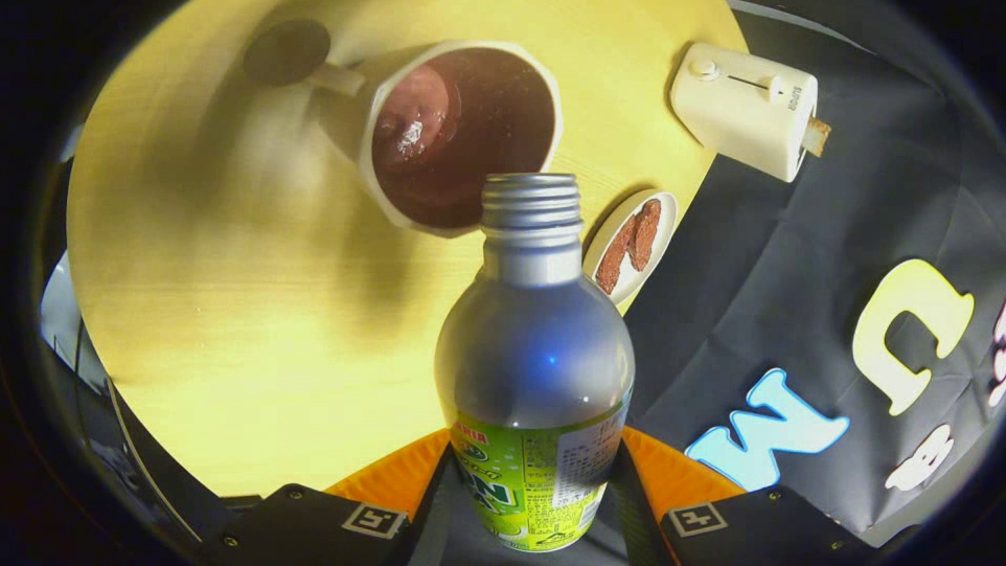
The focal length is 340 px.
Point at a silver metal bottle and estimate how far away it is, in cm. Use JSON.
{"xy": [534, 356], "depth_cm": 8.4}
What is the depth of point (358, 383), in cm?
28.6
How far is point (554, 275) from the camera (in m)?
0.091
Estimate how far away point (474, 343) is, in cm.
8.9
